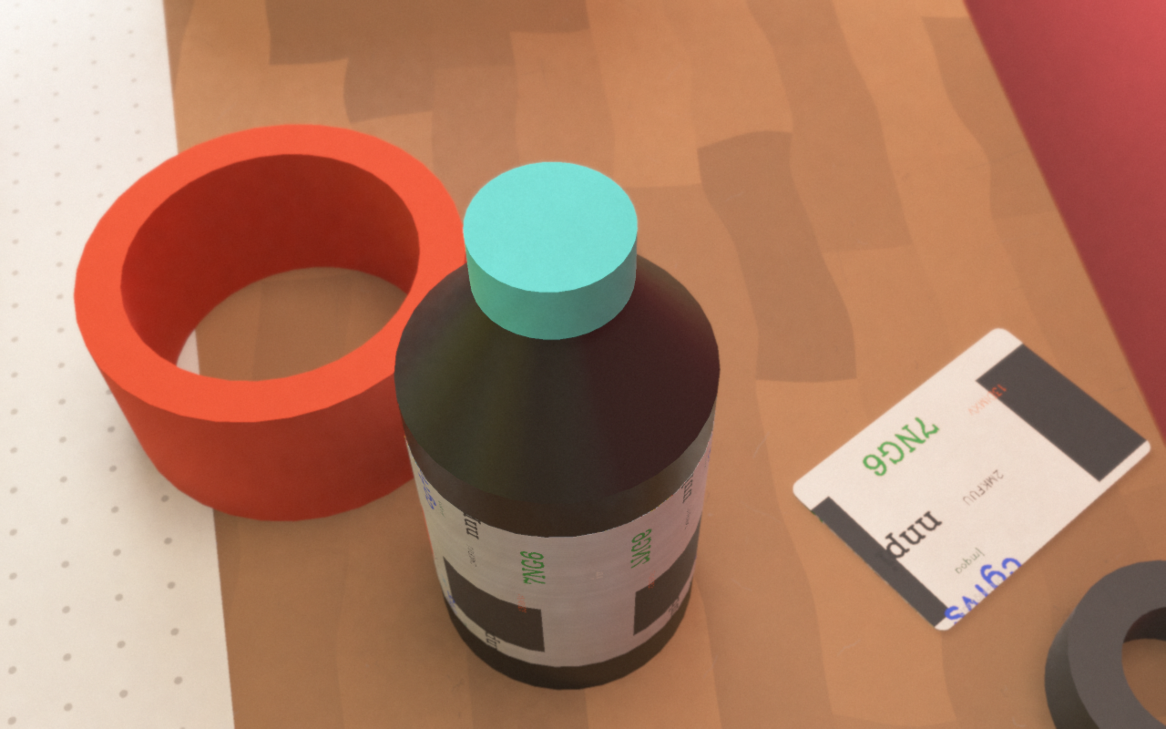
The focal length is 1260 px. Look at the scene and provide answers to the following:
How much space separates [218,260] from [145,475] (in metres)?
0.066

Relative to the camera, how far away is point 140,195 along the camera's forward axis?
335mm

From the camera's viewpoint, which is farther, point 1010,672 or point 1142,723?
point 1010,672

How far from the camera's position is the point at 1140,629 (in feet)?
0.997

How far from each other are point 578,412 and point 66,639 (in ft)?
0.547

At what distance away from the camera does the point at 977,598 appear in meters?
0.316

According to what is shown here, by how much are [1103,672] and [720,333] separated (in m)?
0.138

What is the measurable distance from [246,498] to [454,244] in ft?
0.277

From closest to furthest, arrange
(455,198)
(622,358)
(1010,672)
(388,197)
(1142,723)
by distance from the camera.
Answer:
(622,358)
(1142,723)
(1010,672)
(388,197)
(455,198)

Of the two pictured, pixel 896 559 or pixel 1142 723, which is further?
pixel 896 559

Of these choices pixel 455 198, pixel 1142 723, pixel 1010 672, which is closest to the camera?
pixel 1142 723

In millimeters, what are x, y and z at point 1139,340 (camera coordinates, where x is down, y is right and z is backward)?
(-10, 242, -546)

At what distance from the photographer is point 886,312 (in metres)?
0.371

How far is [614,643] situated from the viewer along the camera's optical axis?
0.941ft

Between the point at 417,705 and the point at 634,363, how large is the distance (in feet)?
0.400

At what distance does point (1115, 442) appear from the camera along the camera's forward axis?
342 mm

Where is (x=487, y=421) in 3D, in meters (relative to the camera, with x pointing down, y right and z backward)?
(0.010, -0.017, -0.228)

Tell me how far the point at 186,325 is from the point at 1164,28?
393 mm

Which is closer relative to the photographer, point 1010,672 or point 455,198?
point 1010,672

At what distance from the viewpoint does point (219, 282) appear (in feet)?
1.212

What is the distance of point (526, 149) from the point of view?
16.20 inches

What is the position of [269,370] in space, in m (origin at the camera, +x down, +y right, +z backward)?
(0.002, -0.090, -0.361)

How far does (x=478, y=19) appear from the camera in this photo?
0.450 m
